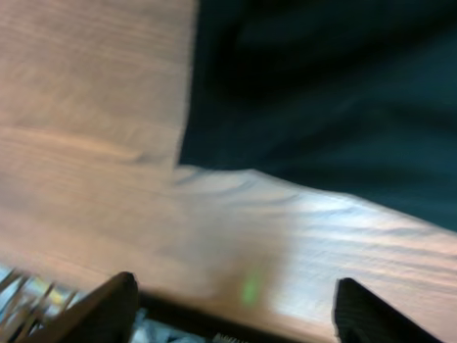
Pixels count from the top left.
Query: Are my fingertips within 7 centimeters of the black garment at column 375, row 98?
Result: no
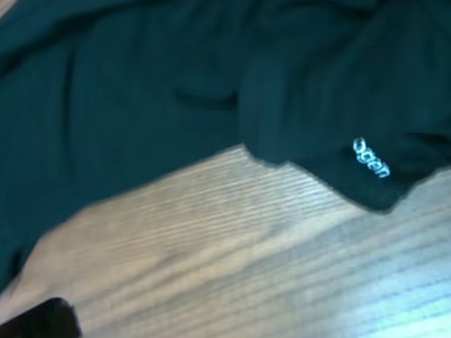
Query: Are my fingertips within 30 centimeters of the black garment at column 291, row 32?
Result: yes
